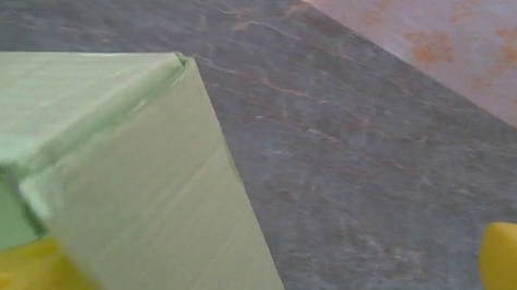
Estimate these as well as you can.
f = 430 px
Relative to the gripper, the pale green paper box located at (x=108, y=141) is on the left.
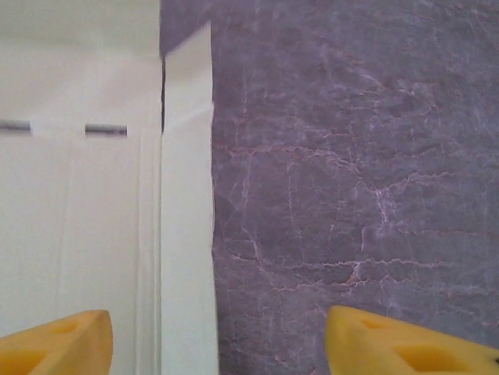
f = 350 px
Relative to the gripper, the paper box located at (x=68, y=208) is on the left.
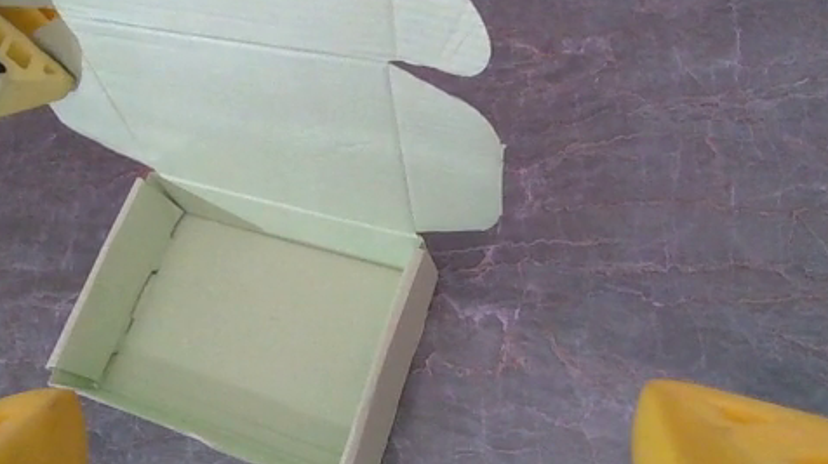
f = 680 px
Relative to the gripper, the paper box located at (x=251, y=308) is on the left.
